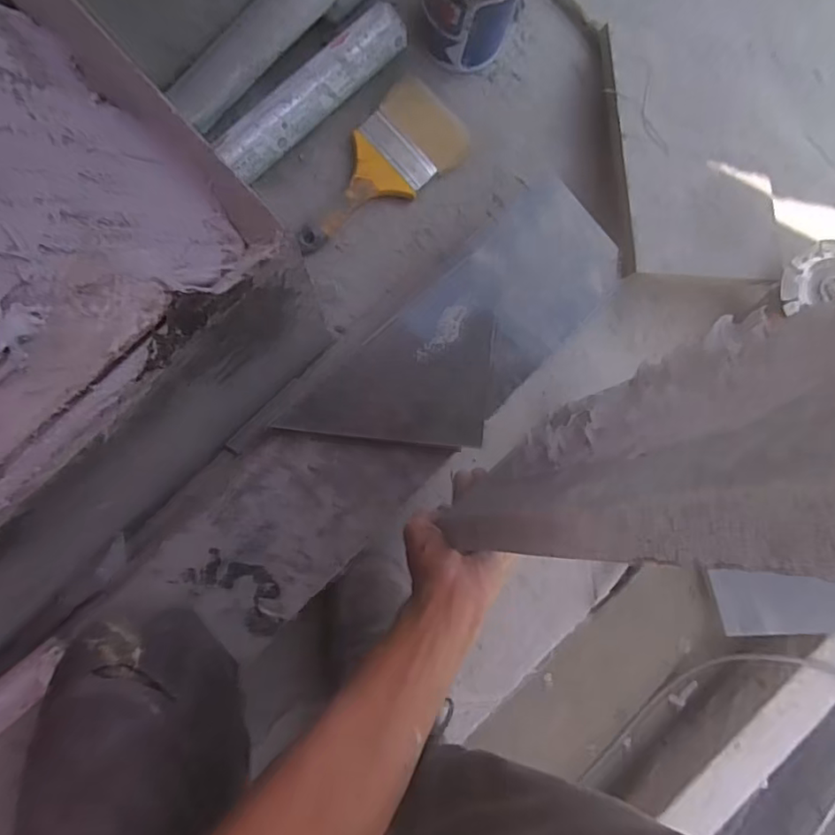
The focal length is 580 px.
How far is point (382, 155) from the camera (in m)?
0.617
